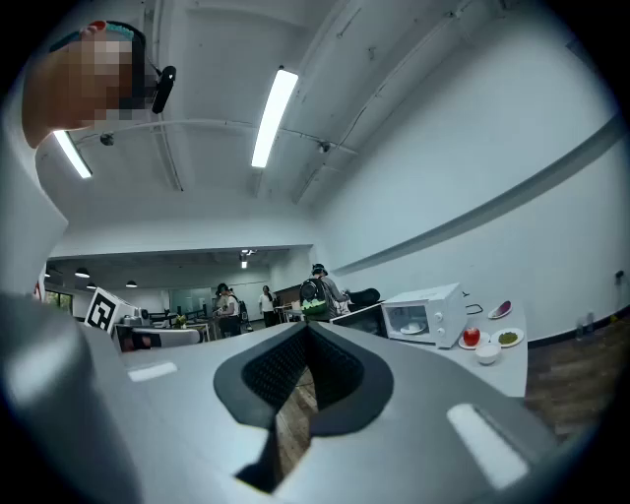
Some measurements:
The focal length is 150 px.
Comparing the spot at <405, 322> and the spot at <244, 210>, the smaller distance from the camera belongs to the spot at <405, 322>.
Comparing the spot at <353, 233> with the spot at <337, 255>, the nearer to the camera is the spot at <353, 233>.
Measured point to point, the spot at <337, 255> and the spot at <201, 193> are 9.6 feet apart.
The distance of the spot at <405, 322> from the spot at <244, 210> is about 9.9 feet.
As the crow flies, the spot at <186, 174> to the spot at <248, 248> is 5.9 feet.
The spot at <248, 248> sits 8.7 feet from the camera.
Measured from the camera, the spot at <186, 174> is 6.6 feet away.
